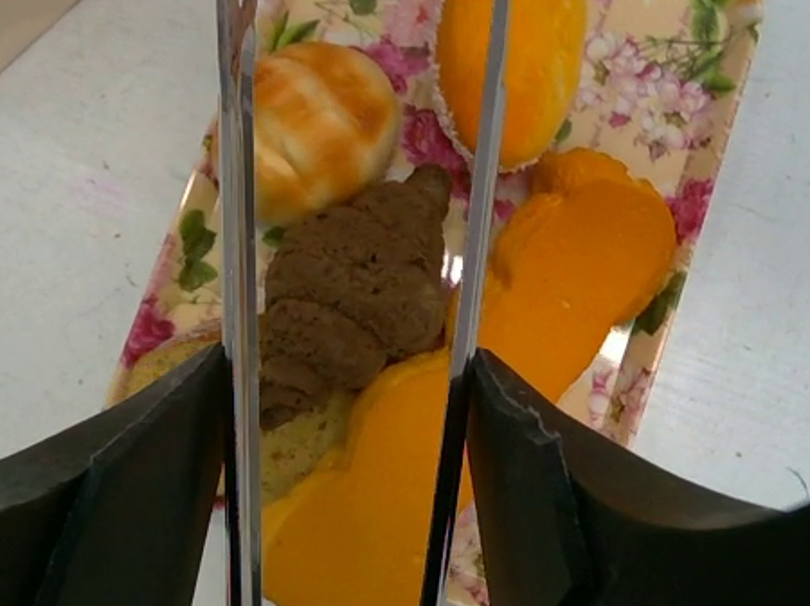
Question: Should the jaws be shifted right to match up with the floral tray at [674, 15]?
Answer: Yes

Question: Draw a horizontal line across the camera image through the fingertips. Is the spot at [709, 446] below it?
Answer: Yes.

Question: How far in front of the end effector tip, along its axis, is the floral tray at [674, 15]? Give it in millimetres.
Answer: 216 mm along the approach axis.

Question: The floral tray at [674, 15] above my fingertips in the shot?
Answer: Yes.

